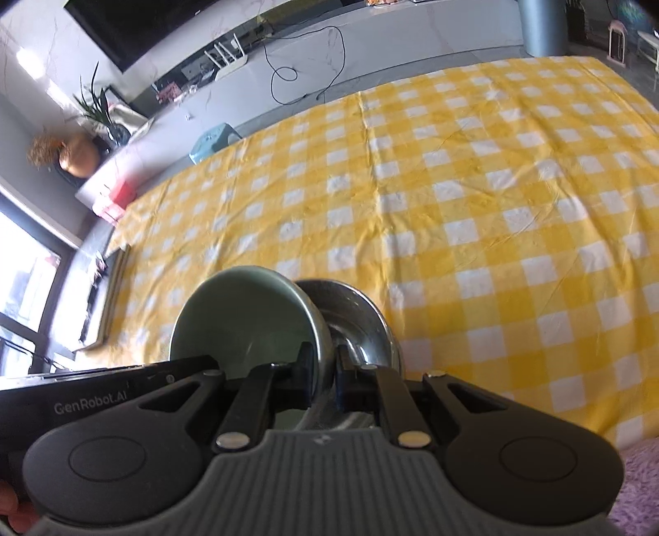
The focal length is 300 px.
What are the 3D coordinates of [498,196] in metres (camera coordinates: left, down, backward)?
(-0.173, -0.081, -0.265)

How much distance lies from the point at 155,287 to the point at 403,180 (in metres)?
0.383

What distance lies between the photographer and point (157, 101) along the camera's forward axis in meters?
1.510

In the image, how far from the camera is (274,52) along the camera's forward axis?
112.1 cm

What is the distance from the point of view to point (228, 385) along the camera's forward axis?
0.086m

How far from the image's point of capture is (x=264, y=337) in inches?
6.08

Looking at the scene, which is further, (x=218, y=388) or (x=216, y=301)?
(x=216, y=301)

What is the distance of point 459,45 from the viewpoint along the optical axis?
104.1 cm

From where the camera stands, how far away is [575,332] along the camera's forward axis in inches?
7.17

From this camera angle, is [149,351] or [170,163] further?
[170,163]

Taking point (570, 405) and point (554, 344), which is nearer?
point (570, 405)

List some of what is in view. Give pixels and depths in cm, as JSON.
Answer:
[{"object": "green bowl", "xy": [243, 318], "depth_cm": 15.4}, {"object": "metal bowl", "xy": [358, 322], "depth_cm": 16.2}]

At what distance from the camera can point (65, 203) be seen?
5.716 ft

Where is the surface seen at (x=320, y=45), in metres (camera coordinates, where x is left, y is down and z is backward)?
(0.017, -1.042, -1.096)

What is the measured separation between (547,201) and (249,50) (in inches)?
62.50

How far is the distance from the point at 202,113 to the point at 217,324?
1609mm

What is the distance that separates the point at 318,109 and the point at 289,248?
286 millimetres

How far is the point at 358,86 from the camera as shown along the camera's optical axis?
120.3 cm
